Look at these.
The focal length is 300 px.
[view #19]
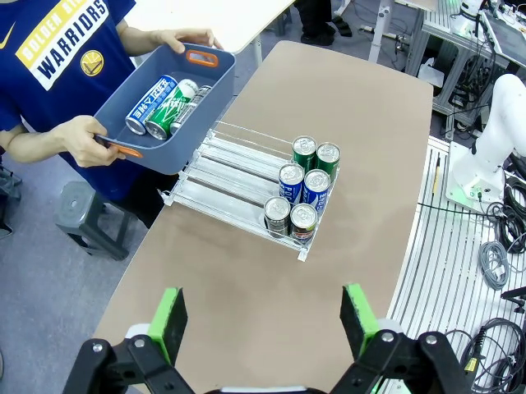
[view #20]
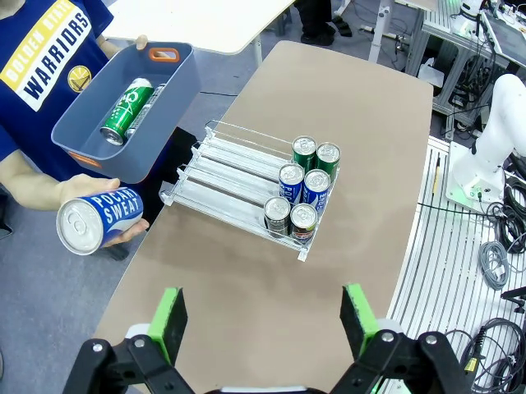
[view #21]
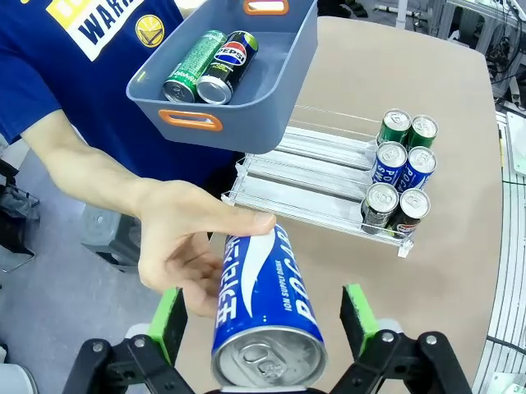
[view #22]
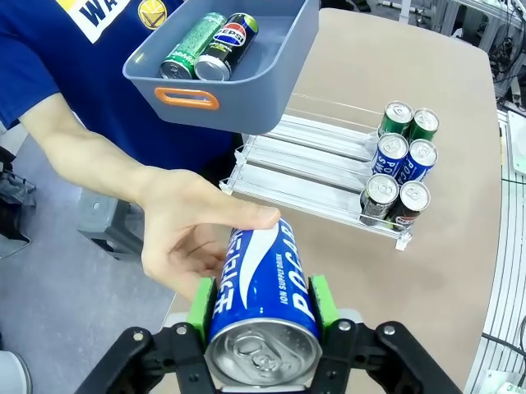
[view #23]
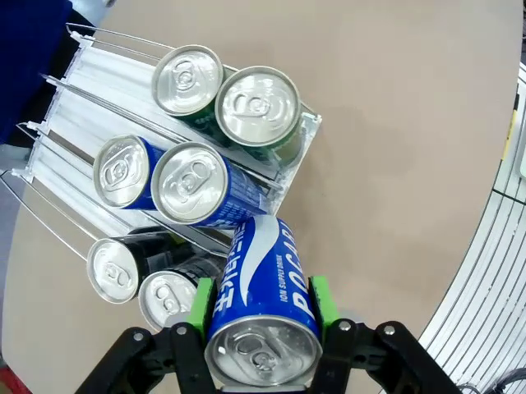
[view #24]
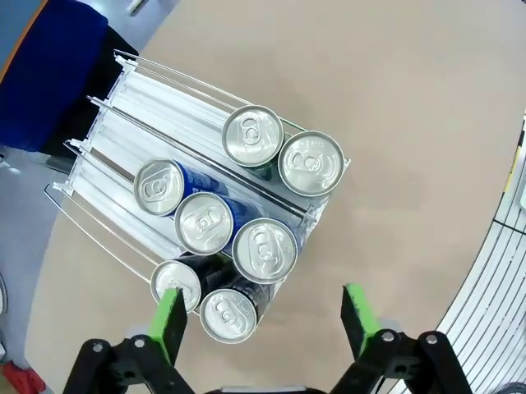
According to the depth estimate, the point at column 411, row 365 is 8.5 cm from the camera.
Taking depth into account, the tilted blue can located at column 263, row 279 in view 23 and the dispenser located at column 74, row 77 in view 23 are 41.9 cm apart.
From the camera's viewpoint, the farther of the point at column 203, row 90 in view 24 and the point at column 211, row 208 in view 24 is the point at column 203, row 90 in view 24.
